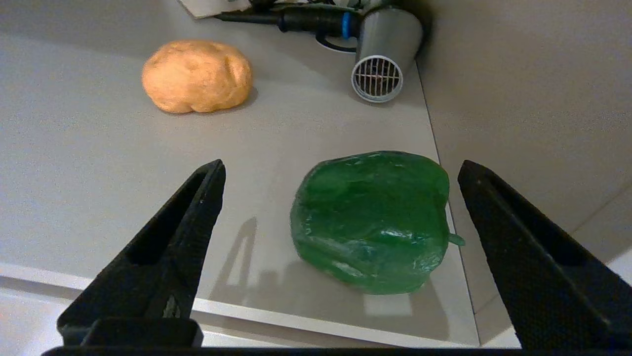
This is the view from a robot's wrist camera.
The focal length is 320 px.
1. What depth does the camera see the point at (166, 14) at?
44.0cm
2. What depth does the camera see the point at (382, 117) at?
36.1cm
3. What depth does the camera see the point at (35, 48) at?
36.3cm
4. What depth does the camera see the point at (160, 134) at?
30.1cm
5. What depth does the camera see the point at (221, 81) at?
31.0cm
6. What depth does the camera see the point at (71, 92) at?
32.5cm
